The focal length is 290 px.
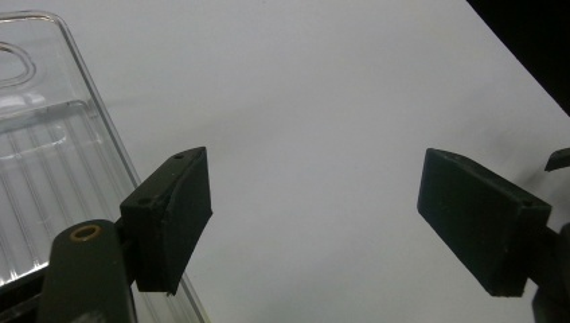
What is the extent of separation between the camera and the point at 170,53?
0.809 feet

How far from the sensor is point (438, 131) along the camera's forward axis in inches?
12.96

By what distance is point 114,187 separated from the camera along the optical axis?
19.3 cm

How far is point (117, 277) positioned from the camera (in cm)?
5.3

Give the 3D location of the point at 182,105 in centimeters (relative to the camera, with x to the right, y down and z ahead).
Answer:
(-8.1, -4.4, 23.2)

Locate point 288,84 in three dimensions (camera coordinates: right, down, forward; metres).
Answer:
(0.005, -0.073, 0.278)

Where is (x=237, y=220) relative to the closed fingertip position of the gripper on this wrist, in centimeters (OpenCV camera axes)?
(-4.4, 3.6, 10.0)

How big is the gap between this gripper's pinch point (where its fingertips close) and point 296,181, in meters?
0.129

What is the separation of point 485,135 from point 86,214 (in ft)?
1.370

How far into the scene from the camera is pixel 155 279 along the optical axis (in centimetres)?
7.1

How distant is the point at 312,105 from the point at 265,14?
0.114 metres

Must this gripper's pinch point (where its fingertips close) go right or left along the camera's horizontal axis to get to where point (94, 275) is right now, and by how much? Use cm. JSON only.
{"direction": "left", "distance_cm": 4.6}

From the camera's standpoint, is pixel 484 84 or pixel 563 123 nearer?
pixel 484 84

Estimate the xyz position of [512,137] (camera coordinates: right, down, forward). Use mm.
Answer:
(296, -30, 372)

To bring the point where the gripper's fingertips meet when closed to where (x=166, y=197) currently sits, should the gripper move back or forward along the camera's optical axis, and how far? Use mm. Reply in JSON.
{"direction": "back", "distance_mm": 41}

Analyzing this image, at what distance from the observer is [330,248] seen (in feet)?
0.746

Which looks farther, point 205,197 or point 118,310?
point 205,197

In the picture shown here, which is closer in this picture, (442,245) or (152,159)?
(152,159)

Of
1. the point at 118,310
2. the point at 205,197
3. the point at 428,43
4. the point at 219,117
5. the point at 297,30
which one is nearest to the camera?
the point at 118,310

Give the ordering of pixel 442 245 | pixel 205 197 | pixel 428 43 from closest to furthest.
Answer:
pixel 205 197
pixel 442 245
pixel 428 43

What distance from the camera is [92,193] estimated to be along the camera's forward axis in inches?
7.38

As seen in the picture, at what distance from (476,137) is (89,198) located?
0.396m

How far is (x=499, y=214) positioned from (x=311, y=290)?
16.3 cm

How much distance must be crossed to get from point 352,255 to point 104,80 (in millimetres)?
235

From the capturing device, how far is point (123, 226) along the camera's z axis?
70 mm

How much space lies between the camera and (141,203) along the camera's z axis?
6.9cm

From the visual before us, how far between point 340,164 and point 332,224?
0.056m
